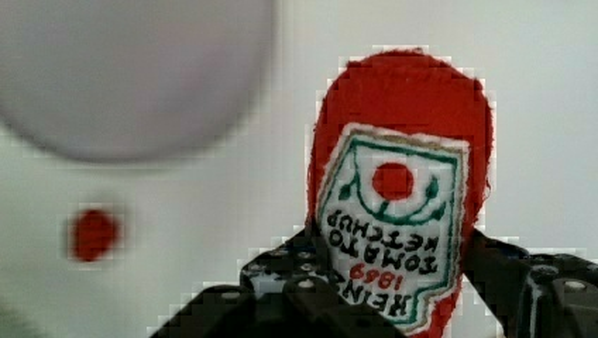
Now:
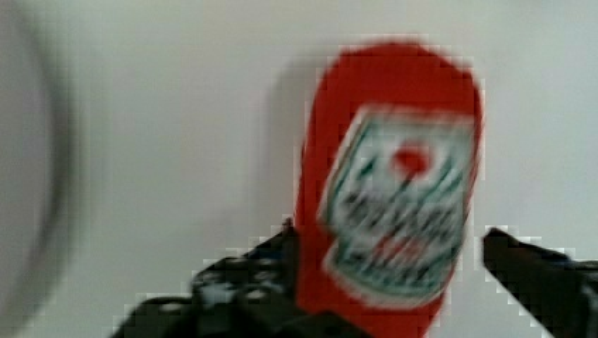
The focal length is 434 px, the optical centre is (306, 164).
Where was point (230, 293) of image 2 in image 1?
on the gripper
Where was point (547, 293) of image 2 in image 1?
on the gripper
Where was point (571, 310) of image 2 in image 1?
on the gripper
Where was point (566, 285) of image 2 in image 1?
on the gripper
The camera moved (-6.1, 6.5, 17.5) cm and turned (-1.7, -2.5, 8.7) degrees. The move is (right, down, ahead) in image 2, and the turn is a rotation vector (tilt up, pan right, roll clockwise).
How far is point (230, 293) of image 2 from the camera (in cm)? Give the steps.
Match in image 1: it moves with the camera, so can't triangulate
Depth ≈ 10.5 cm
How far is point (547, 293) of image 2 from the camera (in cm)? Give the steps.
Match in image 1: it moves with the camera, so can't triangulate
Depth ≈ 13.0 cm
